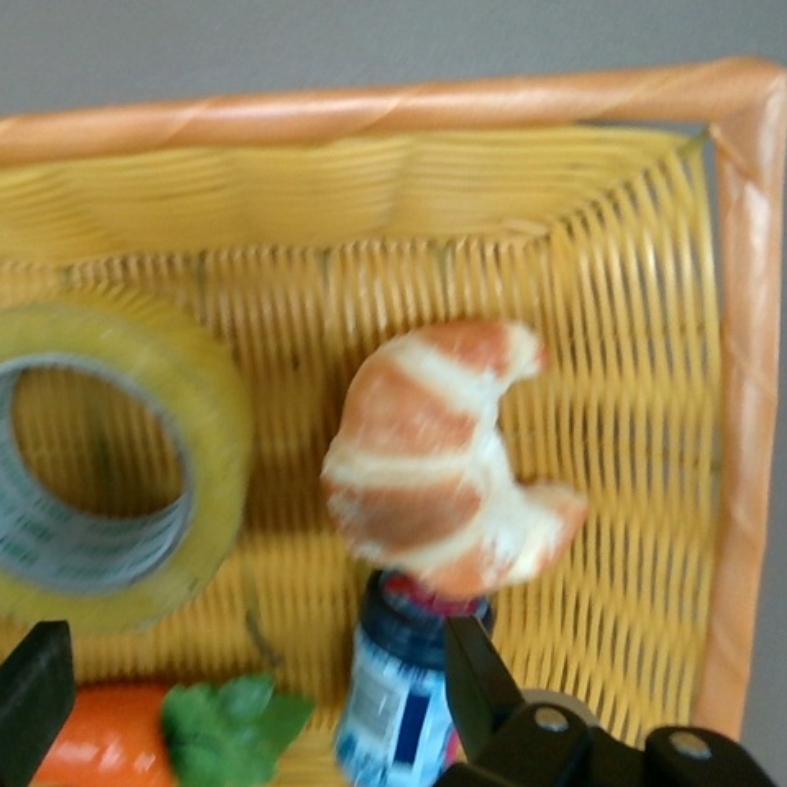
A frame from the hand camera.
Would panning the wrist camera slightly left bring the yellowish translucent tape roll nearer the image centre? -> yes
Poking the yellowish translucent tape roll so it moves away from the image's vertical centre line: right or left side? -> right
